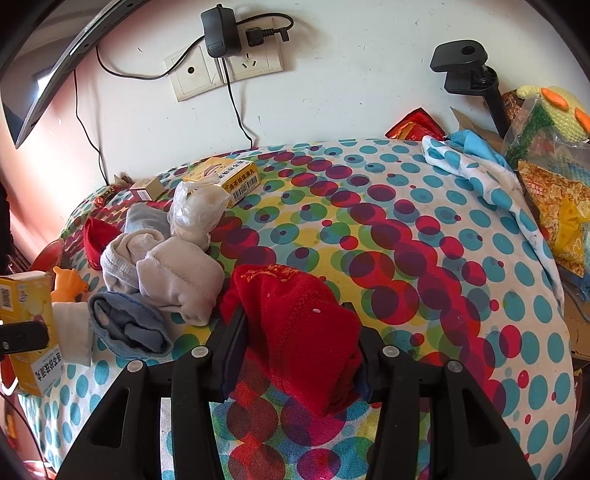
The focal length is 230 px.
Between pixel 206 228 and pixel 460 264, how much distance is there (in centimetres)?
19.7

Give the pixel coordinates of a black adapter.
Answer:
(218, 33)

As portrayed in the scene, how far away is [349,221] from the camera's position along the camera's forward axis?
185mm

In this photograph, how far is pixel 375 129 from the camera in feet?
0.924

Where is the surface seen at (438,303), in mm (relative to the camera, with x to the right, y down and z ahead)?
(93, 34, 121)

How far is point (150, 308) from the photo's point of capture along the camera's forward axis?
0.133m

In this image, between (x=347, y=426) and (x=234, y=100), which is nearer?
(x=347, y=426)

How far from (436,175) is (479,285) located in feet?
0.476

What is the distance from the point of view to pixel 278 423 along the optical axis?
0.096m

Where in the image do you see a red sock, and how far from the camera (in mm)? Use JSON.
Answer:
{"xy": [298, 325], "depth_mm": 83}

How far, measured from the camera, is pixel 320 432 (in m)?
0.089

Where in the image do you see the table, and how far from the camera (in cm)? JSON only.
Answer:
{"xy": [423, 229], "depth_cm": 16.4}

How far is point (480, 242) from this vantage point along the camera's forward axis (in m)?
0.142

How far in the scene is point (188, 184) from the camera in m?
0.157

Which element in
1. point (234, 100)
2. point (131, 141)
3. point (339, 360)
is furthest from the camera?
point (131, 141)

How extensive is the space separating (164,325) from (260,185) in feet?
0.590

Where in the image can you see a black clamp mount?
(464, 66)

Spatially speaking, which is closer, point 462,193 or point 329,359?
point 329,359

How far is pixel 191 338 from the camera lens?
0.139 metres

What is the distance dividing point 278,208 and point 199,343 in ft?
0.456

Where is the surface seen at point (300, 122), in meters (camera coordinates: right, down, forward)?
(0.010, -0.186, 0.290)
